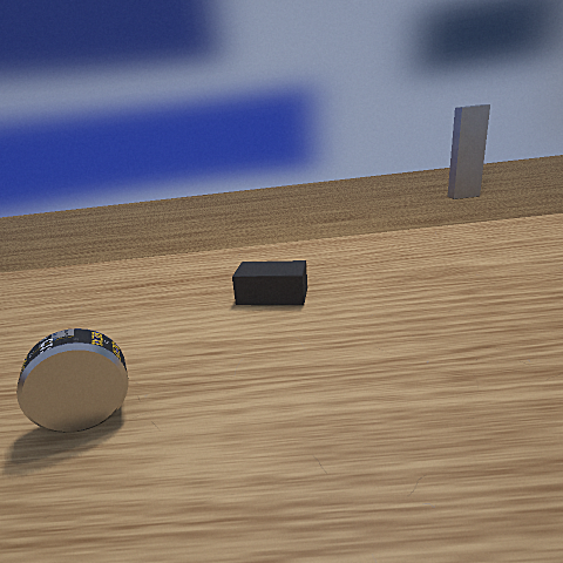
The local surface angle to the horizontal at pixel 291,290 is 90 deg.
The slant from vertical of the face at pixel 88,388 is 0 deg.
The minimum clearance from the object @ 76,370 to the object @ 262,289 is 0.20 m.
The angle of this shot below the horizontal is 23 deg.
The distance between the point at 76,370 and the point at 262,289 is 0.26 m.
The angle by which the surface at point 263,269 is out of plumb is 90 deg.
